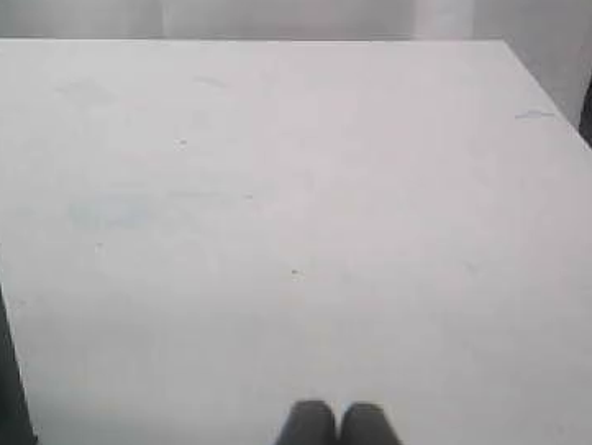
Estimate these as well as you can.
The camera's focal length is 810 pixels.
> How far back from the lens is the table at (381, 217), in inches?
19.0 in
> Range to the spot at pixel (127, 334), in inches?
15.3 in
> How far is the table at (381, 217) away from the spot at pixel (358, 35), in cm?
35.5 cm
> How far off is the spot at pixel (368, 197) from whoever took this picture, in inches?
19.7 in
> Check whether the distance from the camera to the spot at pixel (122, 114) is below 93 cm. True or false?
True
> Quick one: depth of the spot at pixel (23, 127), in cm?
57.8 cm
